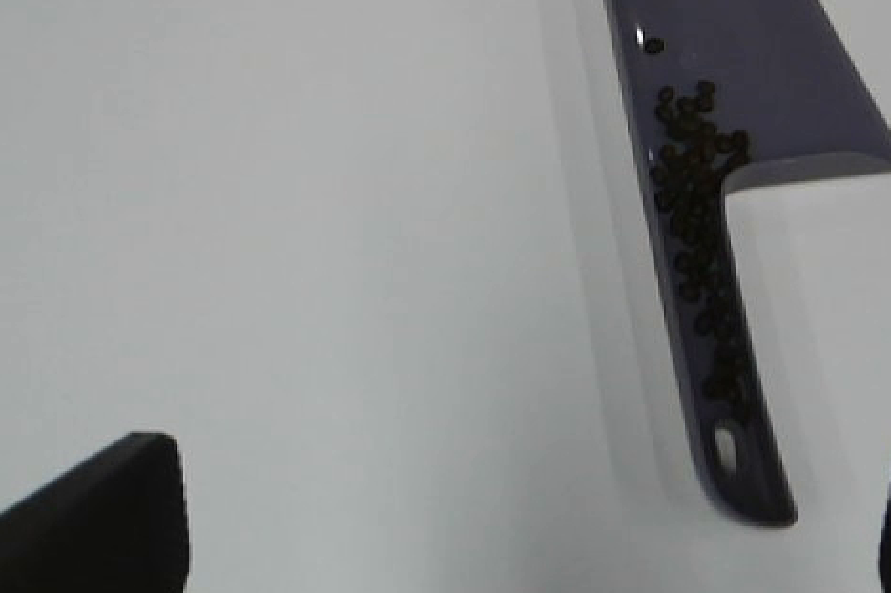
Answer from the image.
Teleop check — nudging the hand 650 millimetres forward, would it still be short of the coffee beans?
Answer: No.
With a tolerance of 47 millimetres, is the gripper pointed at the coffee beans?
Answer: No.
